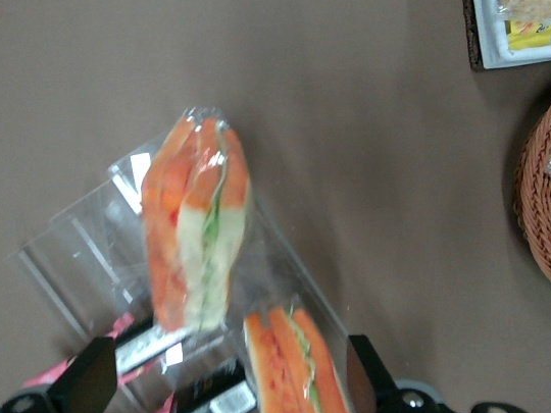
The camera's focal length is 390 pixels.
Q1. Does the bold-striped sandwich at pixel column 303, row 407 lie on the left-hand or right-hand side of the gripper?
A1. Right.

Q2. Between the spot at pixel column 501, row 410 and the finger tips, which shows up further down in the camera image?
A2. The spot at pixel column 501, row 410.

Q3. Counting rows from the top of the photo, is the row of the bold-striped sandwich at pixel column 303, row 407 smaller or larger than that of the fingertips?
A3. Larger.

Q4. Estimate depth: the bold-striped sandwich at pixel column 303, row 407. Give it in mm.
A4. 224 mm.

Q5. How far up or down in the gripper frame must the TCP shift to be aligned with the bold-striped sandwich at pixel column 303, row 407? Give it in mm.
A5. Down by 71 mm.

